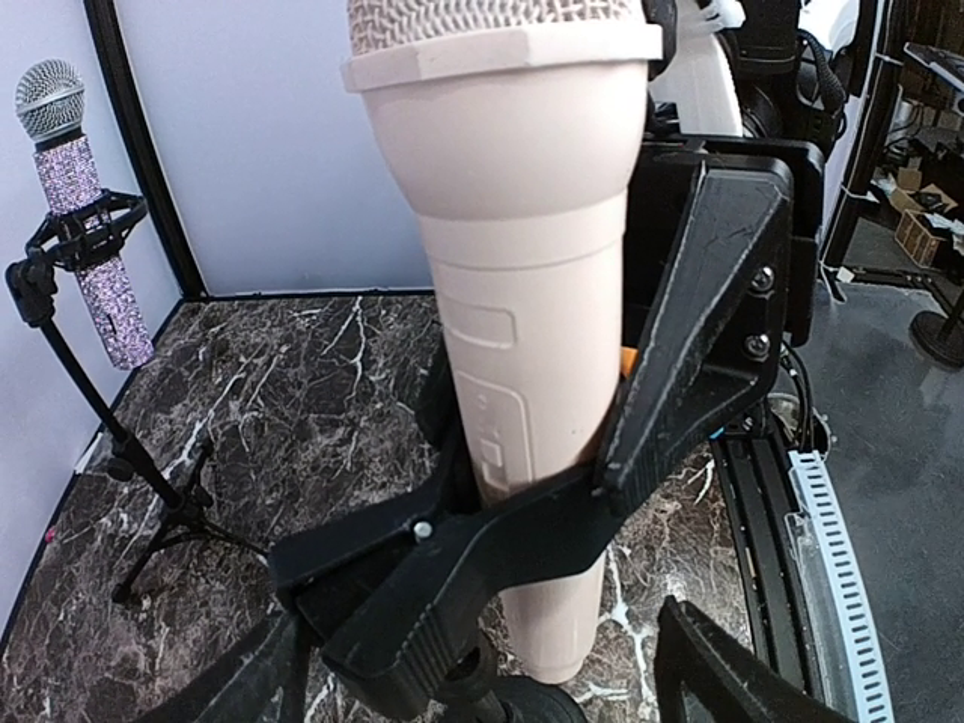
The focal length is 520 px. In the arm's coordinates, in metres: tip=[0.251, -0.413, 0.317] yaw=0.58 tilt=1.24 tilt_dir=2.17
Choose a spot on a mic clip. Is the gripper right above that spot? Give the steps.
Mic clip: pixel (454, 559)
Where the gripper would land: (481, 637)
Offset right in the image ≈ -0.004 m
Offset up in the image ≈ 0.009 m
Image right, in the arm's axes = (cos(yaw), sin(yaw)) = (cos(0.58), sin(0.58)) = (0.836, 0.548)
Image up, in the arm's axes = (-sin(yaw), cos(yaw)) = (-0.548, 0.836)
Move = offset right * image right + offset up * image up = -0.004 * (0.836, 0.548) + 0.009 * (-0.548, 0.836) = (-0.008, 0.005) m
Target = tip + move = (0.251, -0.413) + (-0.008, 0.005) = (0.243, -0.408) m
Length of the move = sqrt((-0.008)^2 + 0.005^2) = 0.009 m
Lined up (within 0.02 m)? 0.009 < 0.02, so yes
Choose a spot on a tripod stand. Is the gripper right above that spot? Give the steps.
Tripod stand: pixel (170, 499)
Where the gripper would land: (481, 637)
Offset right in the image ≈ -0.268 m
Offset up in the image ≈ 0.165 m
Image right, in the arm's axes = (cos(yaw), sin(yaw)) = (cos(0.58), sin(0.58)) = (0.836, 0.548)
Image up, in the arm's axes = (-sin(yaw), cos(yaw)) = (-0.548, 0.836)
Move = offset right * image right + offset up * image up = -0.268 * (0.836, 0.548) + 0.165 * (-0.548, 0.836) = (-0.314, -0.009) m
Target = tip + move = (0.251, -0.413) + (-0.314, -0.009) = (-0.063, -0.422) m
Length of the move = sqrt((-0.314)^2 + (-0.009)^2) = 0.314 m
Lined up (within 0.02 m)? 0.314 >= 0.02, so no
